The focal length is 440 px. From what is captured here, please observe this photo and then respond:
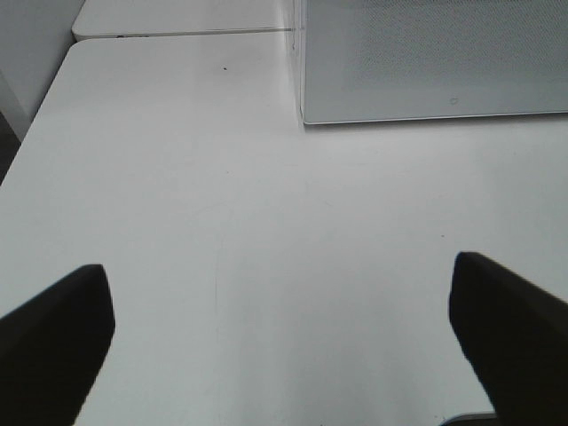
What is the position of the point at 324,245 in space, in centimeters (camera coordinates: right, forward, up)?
(4.2, 43.5, -5.1)

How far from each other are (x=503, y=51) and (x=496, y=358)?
46.1cm

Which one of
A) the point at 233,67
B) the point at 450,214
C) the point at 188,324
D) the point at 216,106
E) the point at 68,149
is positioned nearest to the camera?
the point at 188,324

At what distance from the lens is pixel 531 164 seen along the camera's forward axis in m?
0.500

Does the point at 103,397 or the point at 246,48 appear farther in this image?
the point at 246,48

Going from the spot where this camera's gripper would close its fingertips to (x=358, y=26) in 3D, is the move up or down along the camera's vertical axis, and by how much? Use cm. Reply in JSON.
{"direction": "up", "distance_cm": 19.9}

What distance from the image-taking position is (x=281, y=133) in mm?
545

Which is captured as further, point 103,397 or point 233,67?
point 233,67

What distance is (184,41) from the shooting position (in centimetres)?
69.1

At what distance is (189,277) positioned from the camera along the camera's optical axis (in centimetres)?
41.5

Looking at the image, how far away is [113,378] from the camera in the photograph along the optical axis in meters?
0.356

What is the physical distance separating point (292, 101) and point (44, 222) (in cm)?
32.8

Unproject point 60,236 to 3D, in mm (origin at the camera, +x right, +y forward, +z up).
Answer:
(-225, 449, -44)

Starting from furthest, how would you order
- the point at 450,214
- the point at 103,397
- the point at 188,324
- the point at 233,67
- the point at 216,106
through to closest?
the point at 233,67 > the point at 216,106 > the point at 450,214 > the point at 188,324 > the point at 103,397

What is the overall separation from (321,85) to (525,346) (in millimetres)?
426

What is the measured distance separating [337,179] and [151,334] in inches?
9.80

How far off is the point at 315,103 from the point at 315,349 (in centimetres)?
27.4

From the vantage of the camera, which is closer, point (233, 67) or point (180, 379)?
point (180, 379)

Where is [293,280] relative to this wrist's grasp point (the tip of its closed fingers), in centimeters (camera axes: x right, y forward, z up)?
(1.0, 29.0, -4.9)

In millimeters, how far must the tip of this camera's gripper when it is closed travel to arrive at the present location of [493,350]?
52

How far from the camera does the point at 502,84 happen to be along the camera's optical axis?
508mm

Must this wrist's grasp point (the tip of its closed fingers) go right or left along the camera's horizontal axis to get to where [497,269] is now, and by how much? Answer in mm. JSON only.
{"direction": "right", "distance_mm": 52}

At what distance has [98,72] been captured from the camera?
0.640 meters

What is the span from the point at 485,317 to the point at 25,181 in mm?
524

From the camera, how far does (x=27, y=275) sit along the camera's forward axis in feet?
1.379

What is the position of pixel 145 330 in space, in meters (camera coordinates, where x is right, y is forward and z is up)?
(-0.118, 0.382, -0.119)

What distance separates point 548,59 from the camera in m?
0.486
